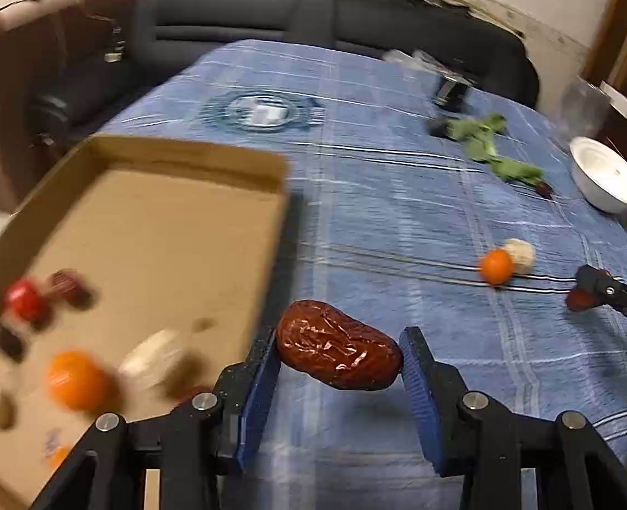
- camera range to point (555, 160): 43.2 cm
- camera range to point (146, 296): 20.3 cm
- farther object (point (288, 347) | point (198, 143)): Point (198, 143)
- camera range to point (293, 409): 17.4 cm
